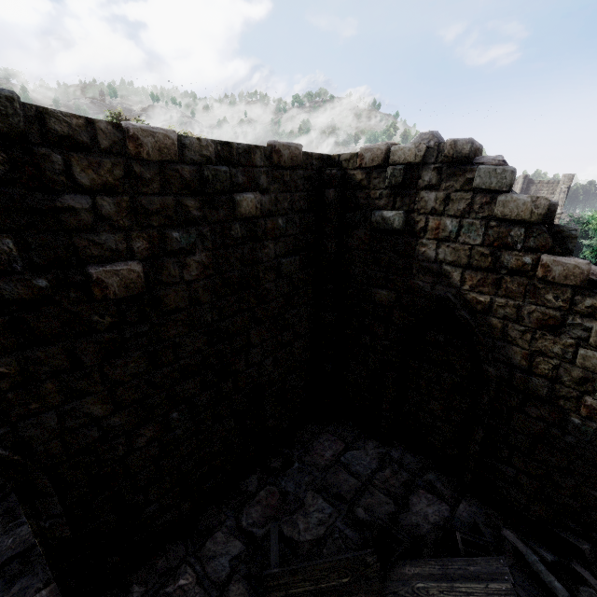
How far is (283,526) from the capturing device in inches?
230

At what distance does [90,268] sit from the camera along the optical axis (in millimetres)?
3420

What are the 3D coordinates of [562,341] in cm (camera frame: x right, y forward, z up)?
(429, 486, -71)

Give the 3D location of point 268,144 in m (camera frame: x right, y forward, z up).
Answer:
(-0.53, 5.19, 2.68)

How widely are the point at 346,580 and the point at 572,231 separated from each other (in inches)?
259

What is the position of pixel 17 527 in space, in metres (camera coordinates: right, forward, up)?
(-5.24, 5.56, -4.26)

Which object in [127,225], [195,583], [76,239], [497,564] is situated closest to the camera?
[76,239]

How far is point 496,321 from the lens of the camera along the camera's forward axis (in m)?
5.36

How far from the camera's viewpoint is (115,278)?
143 inches

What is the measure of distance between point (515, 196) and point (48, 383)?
6980 millimetres

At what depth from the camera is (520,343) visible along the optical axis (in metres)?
5.22

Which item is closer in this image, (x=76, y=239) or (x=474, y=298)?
(x=76, y=239)

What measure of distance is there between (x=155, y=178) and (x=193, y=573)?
250 inches

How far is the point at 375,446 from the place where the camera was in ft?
24.8

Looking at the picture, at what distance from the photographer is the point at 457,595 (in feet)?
14.1

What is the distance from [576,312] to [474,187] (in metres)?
2.53

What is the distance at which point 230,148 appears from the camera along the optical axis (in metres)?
4.53

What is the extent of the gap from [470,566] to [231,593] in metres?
3.82

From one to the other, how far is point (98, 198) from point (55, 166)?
0.45m

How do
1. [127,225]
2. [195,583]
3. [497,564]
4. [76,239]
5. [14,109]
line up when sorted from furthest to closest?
[195,583] → [497,564] → [127,225] → [76,239] → [14,109]

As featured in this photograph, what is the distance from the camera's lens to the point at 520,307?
16.7 ft

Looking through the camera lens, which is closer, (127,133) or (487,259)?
(127,133)
